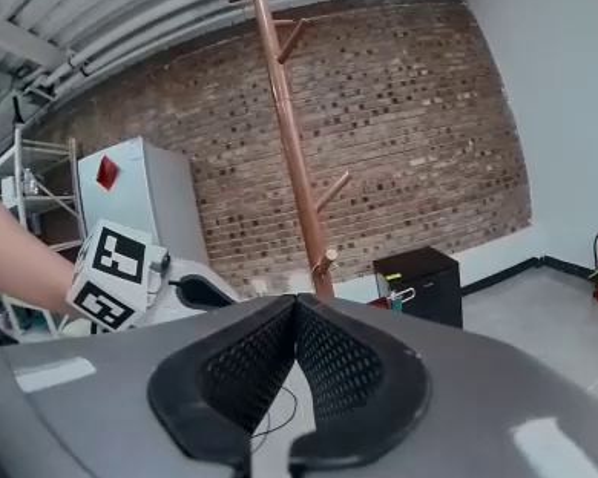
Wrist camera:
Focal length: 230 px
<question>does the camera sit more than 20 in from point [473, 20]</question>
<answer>yes</answer>
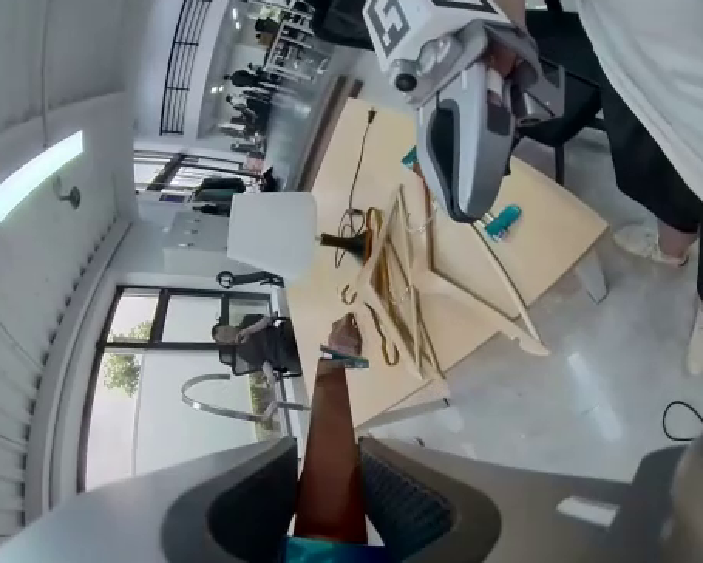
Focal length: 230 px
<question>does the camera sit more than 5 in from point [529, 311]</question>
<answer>yes</answer>
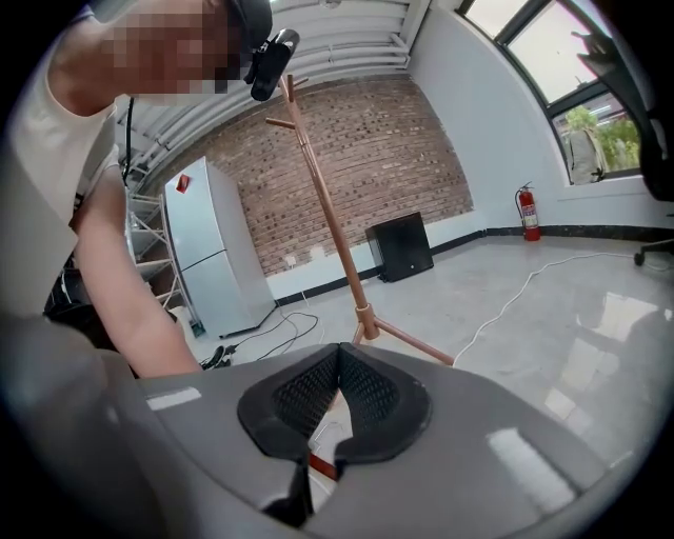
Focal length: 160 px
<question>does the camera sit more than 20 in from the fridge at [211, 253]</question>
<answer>yes</answer>
